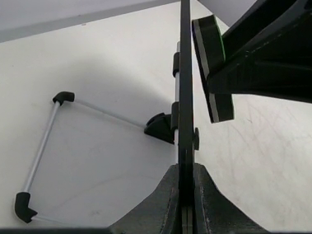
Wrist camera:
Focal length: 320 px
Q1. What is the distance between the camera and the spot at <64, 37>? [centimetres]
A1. It's 45.9cm away.

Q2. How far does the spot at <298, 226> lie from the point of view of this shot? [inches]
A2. The spot at <298, 226> sits about 16.2in away.

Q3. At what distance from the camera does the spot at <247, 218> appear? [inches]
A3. Looks like 3.1in.

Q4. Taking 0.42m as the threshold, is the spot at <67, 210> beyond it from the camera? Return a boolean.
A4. False

